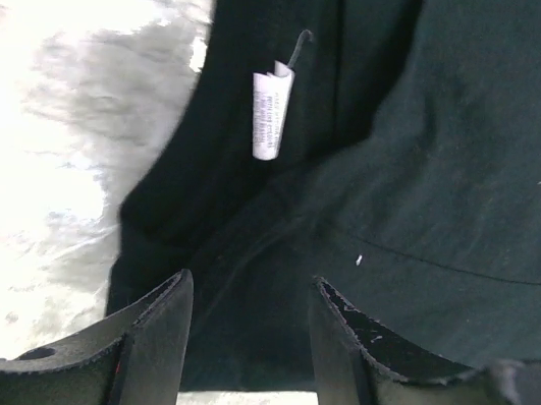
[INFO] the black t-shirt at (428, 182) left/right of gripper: Right
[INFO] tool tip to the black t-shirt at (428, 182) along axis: 5 cm
